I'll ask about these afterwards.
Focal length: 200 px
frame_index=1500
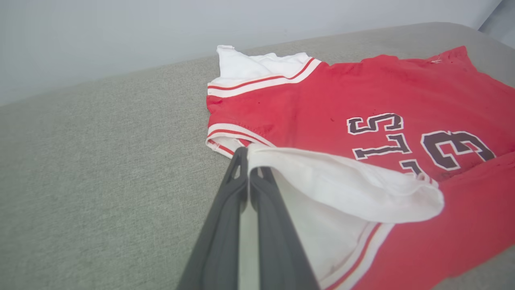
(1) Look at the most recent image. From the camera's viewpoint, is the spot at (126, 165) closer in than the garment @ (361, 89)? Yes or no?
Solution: yes
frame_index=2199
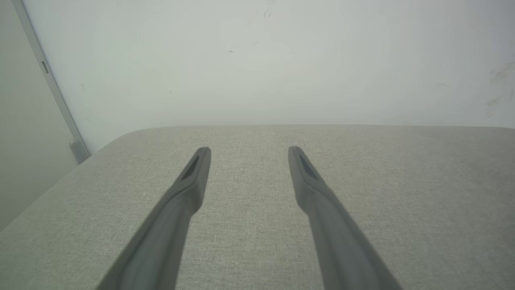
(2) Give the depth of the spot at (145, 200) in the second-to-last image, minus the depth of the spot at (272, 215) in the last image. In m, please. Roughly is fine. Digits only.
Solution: -0.07
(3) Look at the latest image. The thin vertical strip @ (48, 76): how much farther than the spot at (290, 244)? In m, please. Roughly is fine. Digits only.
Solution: 0.40
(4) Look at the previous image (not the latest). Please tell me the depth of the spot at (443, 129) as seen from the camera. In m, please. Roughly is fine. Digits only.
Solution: 0.22
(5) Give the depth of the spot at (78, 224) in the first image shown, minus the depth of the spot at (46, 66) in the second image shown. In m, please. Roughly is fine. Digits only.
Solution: -0.44
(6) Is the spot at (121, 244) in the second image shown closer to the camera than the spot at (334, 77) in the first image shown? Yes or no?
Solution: yes
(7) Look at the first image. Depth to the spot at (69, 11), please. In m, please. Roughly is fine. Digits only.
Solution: 0.33
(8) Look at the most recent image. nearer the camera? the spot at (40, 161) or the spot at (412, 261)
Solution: spot at (412, 261)
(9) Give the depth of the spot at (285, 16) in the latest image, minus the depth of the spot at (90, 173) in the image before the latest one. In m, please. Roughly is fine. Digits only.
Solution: 0.34
